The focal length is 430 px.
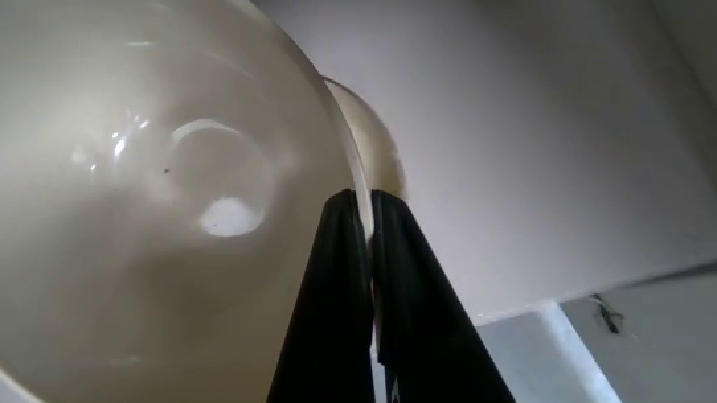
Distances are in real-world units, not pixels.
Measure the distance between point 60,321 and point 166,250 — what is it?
0.044 meters

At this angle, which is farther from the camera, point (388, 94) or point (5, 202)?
point (388, 94)

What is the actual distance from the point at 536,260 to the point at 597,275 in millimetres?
26

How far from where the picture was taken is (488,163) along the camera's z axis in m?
0.221

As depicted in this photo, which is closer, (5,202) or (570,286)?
(5,202)

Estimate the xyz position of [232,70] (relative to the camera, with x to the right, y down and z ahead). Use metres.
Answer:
(-0.044, -0.045, 0.149)

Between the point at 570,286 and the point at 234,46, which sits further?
the point at 570,286

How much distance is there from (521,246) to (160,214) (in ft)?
0.535

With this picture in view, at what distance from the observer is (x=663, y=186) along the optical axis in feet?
0.658

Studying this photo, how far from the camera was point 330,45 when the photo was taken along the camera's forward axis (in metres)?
0.254

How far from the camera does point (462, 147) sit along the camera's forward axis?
22.5cm

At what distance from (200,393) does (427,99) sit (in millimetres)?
176

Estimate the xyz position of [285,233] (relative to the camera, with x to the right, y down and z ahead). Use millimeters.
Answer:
(-29, 12, 168)

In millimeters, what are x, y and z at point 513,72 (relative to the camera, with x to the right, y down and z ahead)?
(79, -67, 229)

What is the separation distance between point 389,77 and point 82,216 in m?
0.166

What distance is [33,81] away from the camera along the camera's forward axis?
13.8cm

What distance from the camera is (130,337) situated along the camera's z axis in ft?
0.509

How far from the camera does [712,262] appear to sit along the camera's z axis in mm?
189

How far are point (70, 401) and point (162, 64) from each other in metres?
0.119

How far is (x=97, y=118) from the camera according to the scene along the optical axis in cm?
15.7

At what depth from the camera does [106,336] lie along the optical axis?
152 millimetres
